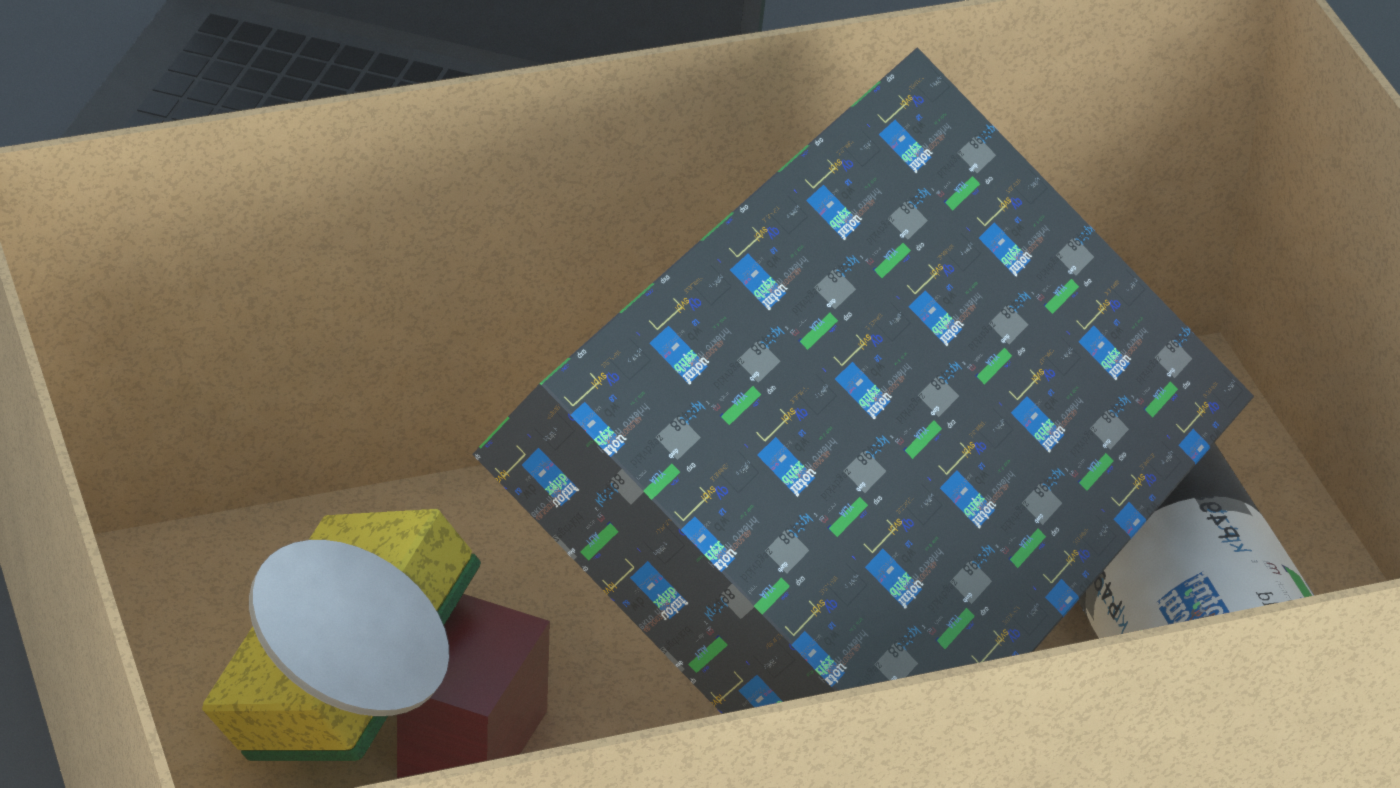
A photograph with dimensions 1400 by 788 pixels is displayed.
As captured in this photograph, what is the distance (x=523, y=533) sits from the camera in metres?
1.81

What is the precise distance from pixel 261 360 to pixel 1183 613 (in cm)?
41.9

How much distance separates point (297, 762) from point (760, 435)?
28.4 cm

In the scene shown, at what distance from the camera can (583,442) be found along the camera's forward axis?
1500 mm

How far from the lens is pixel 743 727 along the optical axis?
1420 millimetres

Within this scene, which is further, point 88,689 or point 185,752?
point 185,752

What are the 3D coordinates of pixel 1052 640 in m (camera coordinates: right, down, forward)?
(0.156, 0.109, 1.773)

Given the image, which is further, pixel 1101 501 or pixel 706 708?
pixel 706 708

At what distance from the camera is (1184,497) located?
1717 millimetres

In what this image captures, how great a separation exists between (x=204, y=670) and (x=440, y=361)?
17.8 centimetres

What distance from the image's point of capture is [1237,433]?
188.9cm

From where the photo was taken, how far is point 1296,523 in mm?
1841

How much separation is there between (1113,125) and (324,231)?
1.219ft

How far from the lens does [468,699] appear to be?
5.419 feet

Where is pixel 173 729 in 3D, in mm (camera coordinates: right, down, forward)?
(-224, 143, 1705)

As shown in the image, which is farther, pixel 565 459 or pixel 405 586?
pixel 405 586

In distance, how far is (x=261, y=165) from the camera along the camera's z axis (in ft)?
5.57

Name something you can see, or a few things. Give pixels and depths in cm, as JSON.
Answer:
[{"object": "box", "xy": [869, 415], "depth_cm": 157.5}]
